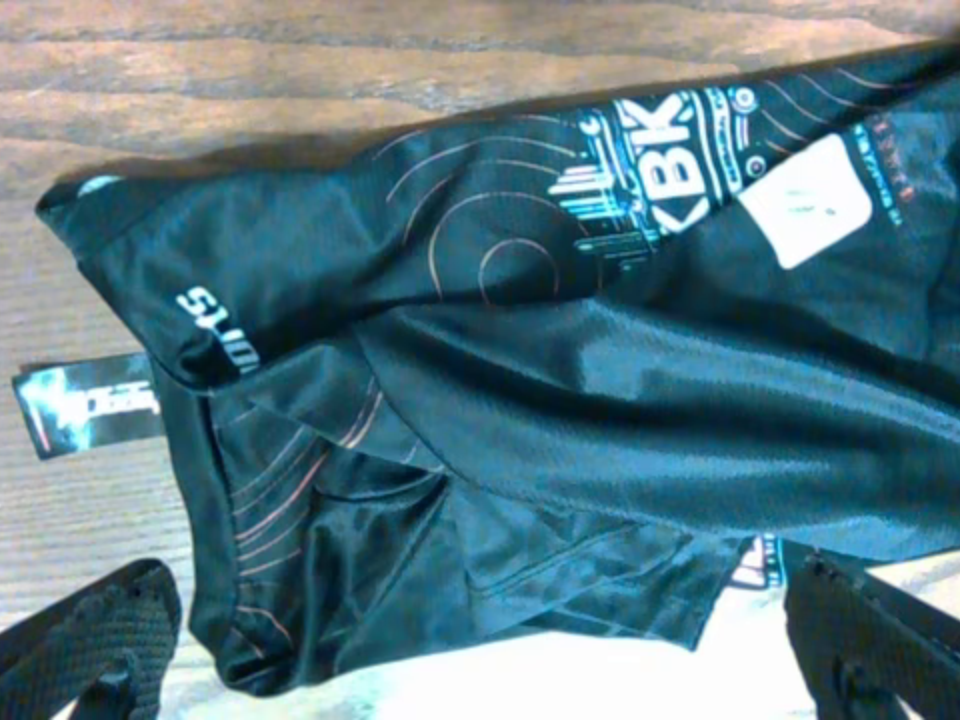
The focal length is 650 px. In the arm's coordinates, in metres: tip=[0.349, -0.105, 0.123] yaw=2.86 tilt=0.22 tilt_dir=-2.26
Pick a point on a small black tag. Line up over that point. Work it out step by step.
Small black tag: at (93, 407)
Going straight down, the gripper lands at: (451, 387)
Error right in the picture ~ -0.121 m
Error up in the picture ~ -0.015 m
Picture right, in the arm's axes = (cos(yaw), sin(yaw)) = (cos(2.86), sin(2.86)) = (-0.961, 0.278)
Picture up, in the arm's axes = (-sin(yaw), cos(yaw)) = (-0.278, -0.961)
Move = error right * picture right + error up * picture up = -0.121 * (-0.961, 0.278) + (-0.015) * (-0.278, -0.961) = (0.120, -0.019) m
Goal = tip + move = (0.349, -0.105) + (0.120, -0.019) = (0.469, -0.124) m
Length of the move = sqrt(0.120**2 + (-0.019)**2) = 0.121 m
Lined up already (within 0.02 m)? 0.121 >= 0.02, so no
